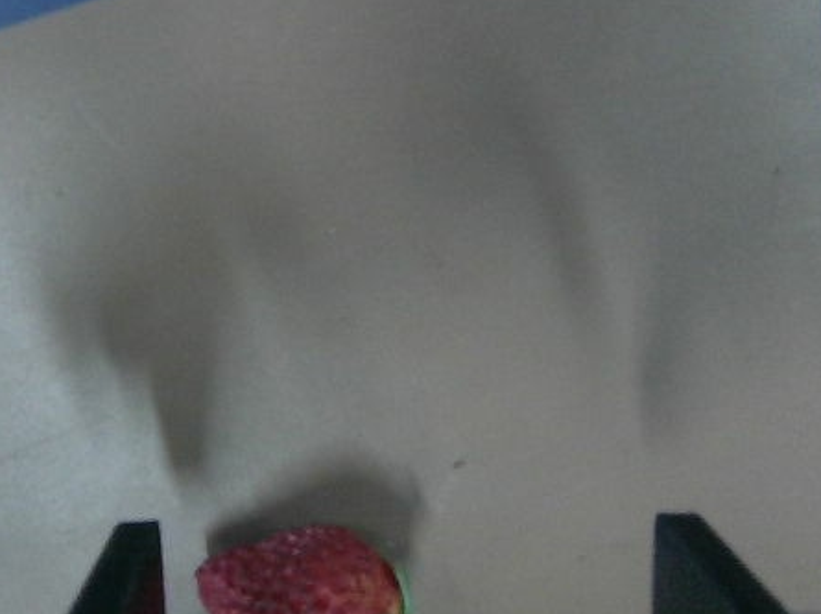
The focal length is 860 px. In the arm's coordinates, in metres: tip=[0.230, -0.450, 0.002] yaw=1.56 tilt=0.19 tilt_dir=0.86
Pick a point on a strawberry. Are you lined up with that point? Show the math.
Strawberry: at (305, 600)
Spot straight below the gripper: (391, 509)
Gap right in the image ~ -0.019 m
Gap up in the image ~ -0.003 m
Image right, in the arm's axes = (cos(yaw), sin(yaw)) = (cos(1.56), sin(1.56)) = (0.011, 1.000)
Image up, in the arm's axes = (-sin(yaw), cos(yaw)) = (-1.000, 0.011)
Move = gap right * image right + gap up * image up = -0.019 * (0.011, 1.000) + (-0.003) * (-1.000, 0.011) = (0.003, -0.019) m
Target = tip + move = (0.230, -0.450) + (0.003, -0.019) = (0.233, -0.469) m
Distance to move = sqrt(0.003**2 + (-0.019)**2) = 0.019 m
Lined up (within 0.02 m)? 0.019 < 0.02, so yes
